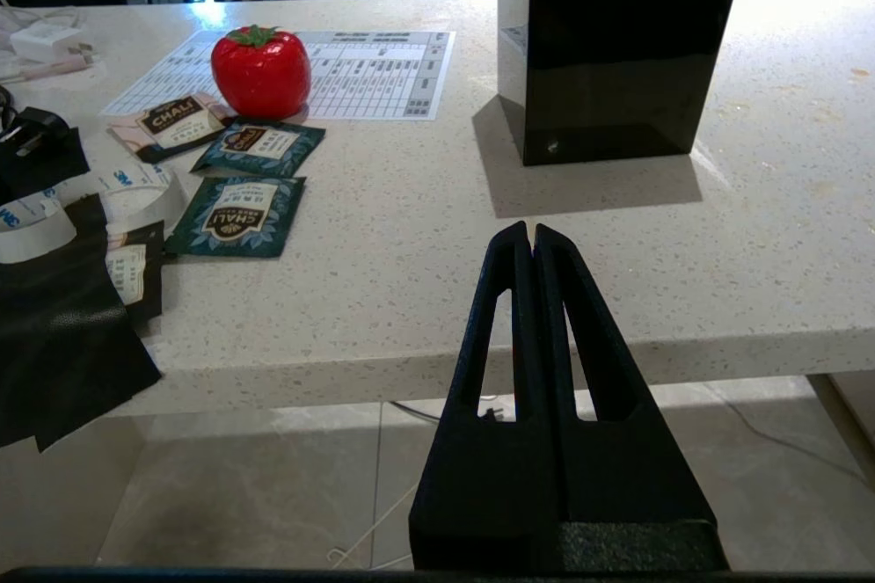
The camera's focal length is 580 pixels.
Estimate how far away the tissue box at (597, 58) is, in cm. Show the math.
Real span ≈ 13.2 cm
Edges: (526, 58), (717, 58)
Span in the image = 717 − 526 = 191 px
Depth = focal length × real span ÷ span in the image = 580 × 13.2 ÷ 191 = 40.1 cm
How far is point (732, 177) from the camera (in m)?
0.422
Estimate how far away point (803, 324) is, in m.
0.315
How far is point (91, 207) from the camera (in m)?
0.399
